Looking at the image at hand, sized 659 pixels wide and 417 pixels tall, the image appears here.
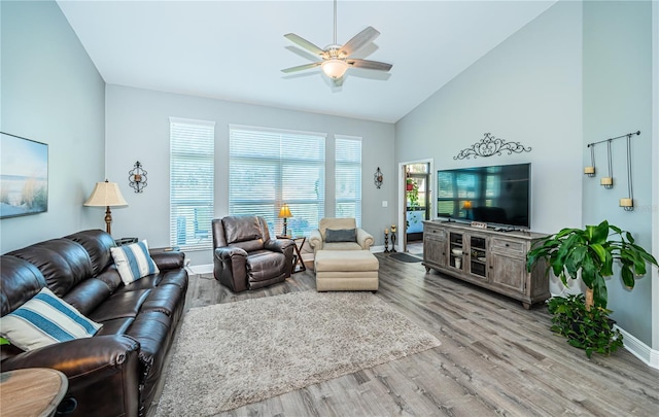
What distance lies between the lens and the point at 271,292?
12.4 ft

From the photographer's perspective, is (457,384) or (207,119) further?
(207,119)

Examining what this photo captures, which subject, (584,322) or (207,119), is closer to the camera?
(584,322)

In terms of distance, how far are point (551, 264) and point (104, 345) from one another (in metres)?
3.47

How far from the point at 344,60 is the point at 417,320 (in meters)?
2.79

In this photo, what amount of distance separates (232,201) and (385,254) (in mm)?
3405

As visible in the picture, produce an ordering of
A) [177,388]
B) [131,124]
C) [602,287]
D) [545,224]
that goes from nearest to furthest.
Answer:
[177,388]
[602,287]
[545,224]
[131,124]

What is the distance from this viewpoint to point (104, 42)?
330 cm

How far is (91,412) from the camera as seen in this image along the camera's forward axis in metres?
1.29

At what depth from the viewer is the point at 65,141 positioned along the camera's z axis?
2.92 metres

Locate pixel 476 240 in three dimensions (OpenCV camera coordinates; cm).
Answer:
(210, 46, 388)

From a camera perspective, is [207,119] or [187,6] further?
[207,119]

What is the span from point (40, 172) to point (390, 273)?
4530mm

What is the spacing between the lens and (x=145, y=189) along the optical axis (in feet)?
14.2

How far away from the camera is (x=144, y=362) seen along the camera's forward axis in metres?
1.56

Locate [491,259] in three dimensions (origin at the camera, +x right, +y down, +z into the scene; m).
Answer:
(2.17, 0.69, 3.62)

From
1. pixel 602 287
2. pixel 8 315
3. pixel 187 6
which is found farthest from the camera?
pixel 187 6

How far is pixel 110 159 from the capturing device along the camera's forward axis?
412 cm

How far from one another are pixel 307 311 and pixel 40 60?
140 inches

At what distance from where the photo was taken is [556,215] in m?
3.39

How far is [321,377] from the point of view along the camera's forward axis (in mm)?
2055

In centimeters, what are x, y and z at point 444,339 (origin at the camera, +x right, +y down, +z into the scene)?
(109, 125, 258)

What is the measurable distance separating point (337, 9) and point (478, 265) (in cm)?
374
